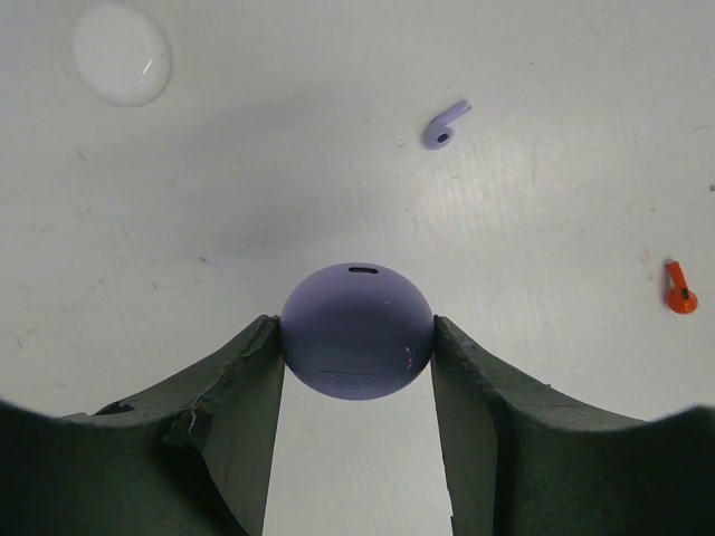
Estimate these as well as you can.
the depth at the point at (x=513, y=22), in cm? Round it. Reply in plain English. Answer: The point at (x=513, y=22) is at a depth of 23 cm.
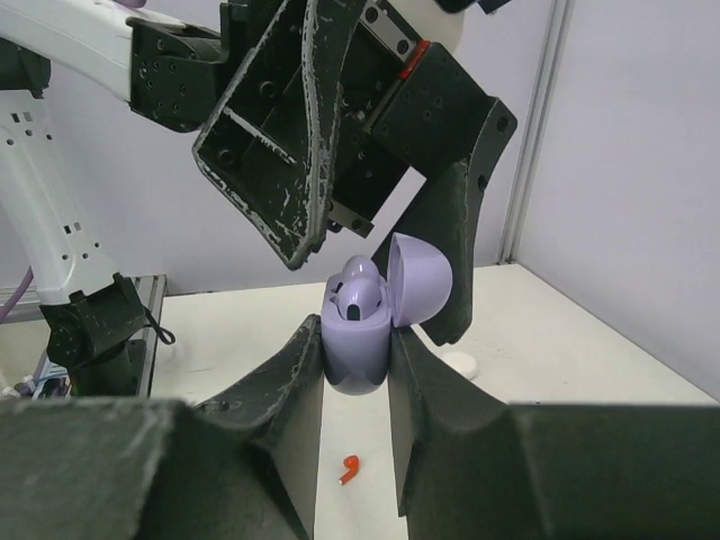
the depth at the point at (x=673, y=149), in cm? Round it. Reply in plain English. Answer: The point at (x=673, y=149) is at a depth of 62 cm.
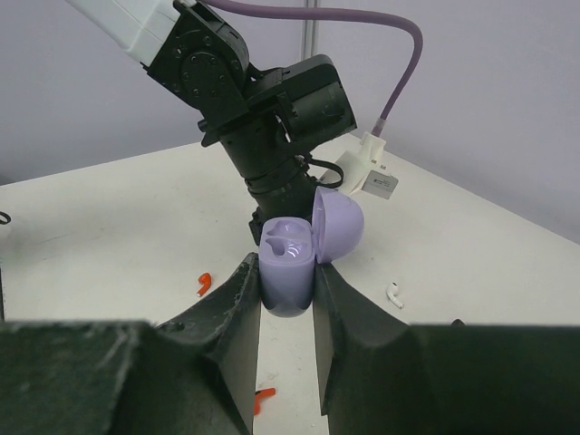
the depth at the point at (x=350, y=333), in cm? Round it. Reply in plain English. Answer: The point at (x=350, y=333) is at a depth of 7 cm.
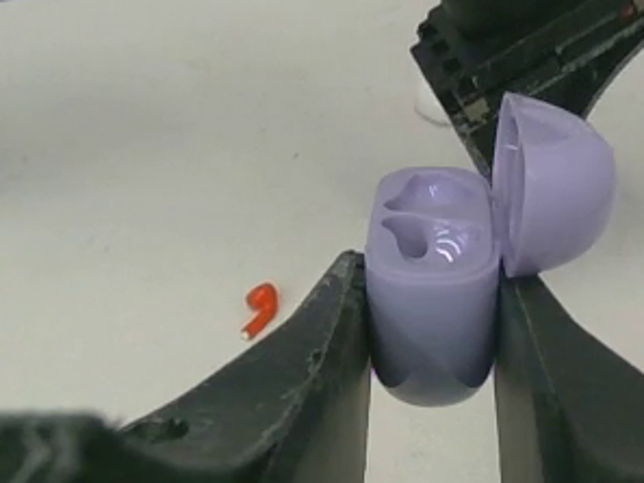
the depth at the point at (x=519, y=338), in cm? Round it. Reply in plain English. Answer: The point at (x=519, y=338) is at a depth of 10 cm.
